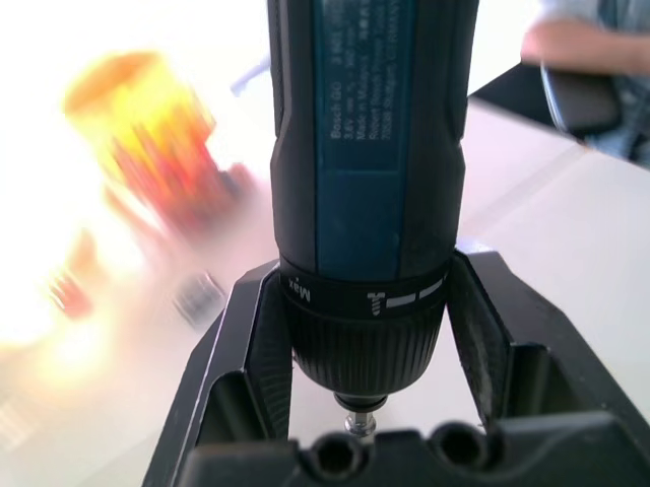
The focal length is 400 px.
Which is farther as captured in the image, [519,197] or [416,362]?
[519,197]

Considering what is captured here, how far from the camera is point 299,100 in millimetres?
61

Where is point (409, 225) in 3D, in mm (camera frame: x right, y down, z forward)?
(14, -3, 66)

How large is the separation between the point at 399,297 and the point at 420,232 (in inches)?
0.51

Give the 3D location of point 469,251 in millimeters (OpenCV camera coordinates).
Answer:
(29, 1, 80)

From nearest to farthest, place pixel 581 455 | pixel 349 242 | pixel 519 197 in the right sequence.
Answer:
1. pixel 581 455
2. pixel 349 242
3. pixel 519 197

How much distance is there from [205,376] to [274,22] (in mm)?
57

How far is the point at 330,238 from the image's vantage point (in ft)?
0.221

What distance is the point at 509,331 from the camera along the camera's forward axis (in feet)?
0.199

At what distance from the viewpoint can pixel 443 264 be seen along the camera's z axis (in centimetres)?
7.5

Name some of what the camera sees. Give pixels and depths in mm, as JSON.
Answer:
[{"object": "electric screwdriver", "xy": [368, 151], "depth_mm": 61}]

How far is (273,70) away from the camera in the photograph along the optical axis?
0.064 m

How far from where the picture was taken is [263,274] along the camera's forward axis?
0.084m

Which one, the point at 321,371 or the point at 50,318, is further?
the point at 50,318

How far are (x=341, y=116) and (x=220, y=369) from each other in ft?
0.141

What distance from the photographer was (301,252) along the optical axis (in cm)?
7.2

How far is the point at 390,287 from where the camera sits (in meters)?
0.071

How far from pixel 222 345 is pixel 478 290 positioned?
44 millimetres
